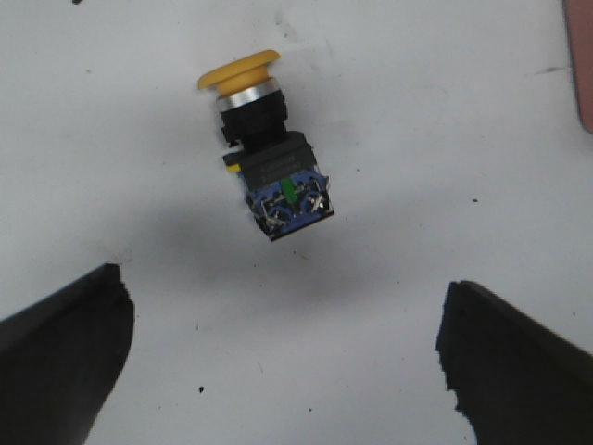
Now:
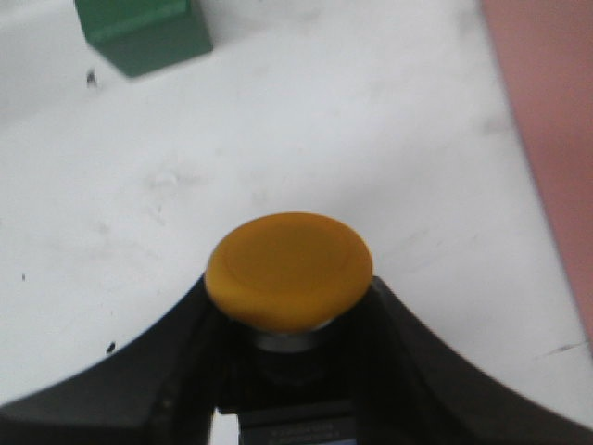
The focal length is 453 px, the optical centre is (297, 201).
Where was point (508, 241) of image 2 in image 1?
out of view
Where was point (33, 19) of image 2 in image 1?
out of view
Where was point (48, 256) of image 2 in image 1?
out of view
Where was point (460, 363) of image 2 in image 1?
on the gripper
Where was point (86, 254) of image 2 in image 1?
out of view
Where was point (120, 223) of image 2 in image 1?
out of view
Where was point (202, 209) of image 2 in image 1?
out of view
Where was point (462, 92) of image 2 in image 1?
out of view
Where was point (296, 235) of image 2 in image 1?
moved
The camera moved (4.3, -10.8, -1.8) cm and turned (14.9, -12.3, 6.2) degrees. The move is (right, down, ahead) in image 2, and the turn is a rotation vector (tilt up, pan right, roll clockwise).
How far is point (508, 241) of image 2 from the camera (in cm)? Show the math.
Same point in image 1: out of view, so can't triangulate
Depth ≈ 24.5 cm
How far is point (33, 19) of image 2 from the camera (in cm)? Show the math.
Same point in image 1: out of view, so can't triangulate
Depth ≈ 26.1 cm
